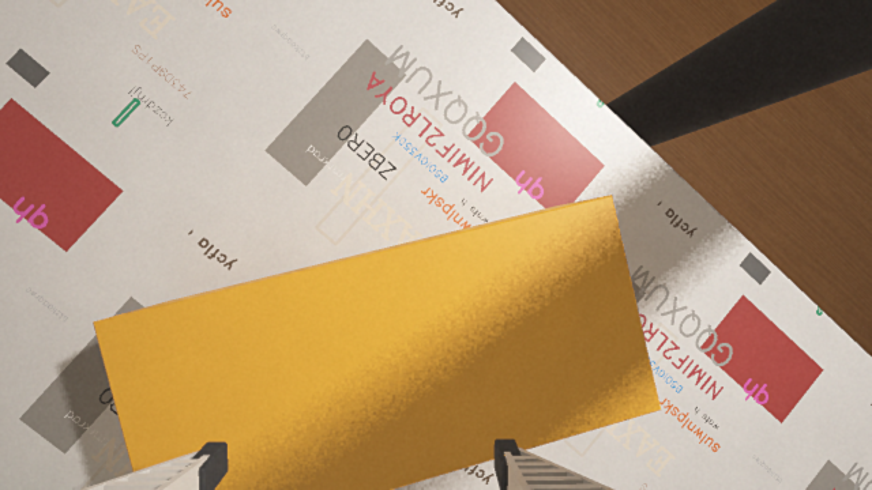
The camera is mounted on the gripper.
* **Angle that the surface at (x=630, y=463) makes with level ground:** 0 deg
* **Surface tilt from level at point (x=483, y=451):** 0 deg
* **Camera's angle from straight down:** 6 deg
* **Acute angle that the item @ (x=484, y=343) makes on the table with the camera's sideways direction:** 14 deg
